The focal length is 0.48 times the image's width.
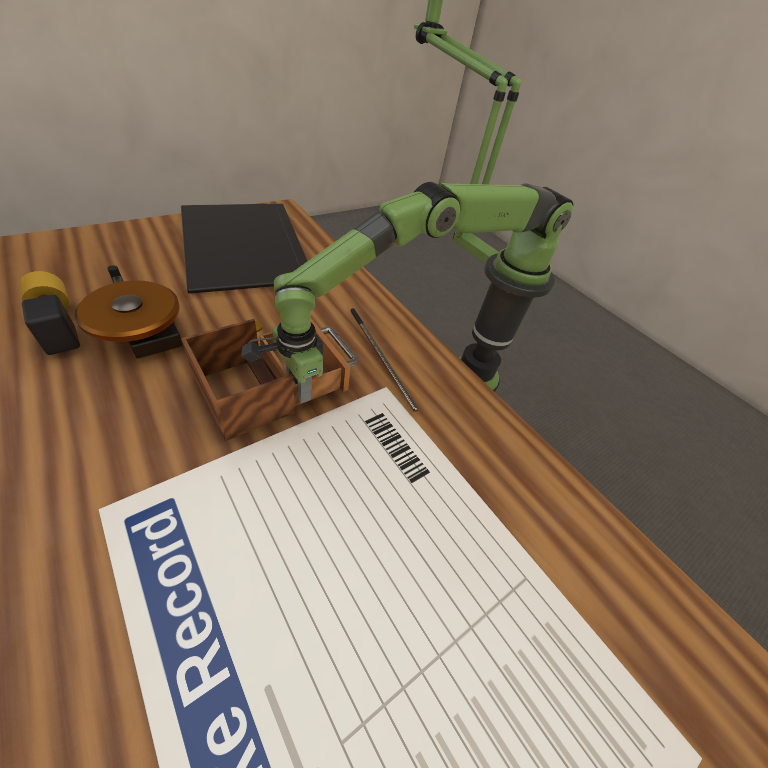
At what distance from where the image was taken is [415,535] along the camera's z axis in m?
0.641

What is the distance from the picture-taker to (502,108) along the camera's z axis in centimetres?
278.0

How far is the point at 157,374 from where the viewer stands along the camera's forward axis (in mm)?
797

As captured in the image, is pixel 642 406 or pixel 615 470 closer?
pixel 615 470

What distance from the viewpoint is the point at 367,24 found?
2341 mm

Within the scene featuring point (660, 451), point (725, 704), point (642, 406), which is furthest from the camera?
point (642, 406)

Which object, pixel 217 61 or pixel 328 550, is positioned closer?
pixel 328 550

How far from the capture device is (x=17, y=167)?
190.0 cm

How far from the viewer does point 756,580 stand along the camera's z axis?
4.869ft

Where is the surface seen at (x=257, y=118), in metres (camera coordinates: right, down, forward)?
(-0.766, -1.608, 2.343)

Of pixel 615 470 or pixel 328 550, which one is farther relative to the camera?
pixel 615 470

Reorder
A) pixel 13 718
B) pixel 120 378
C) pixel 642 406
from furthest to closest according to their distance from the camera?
pixel 642 406, pixel 120 378, pixel 13 718

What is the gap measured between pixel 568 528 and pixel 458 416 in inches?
11.42

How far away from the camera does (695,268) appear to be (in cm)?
217.7

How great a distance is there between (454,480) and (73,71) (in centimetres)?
250.5

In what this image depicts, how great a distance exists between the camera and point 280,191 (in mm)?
2721

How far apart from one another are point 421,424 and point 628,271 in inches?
93.17

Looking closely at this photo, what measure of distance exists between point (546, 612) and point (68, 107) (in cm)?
274.9

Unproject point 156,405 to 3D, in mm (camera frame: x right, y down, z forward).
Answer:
(-439, 41, 747)

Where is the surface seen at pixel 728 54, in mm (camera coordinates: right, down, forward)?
(1600, -1530, 1797)

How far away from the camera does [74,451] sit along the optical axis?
2.172 feet

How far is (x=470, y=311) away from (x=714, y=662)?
204.0 cm

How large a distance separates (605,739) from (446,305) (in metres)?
2.157
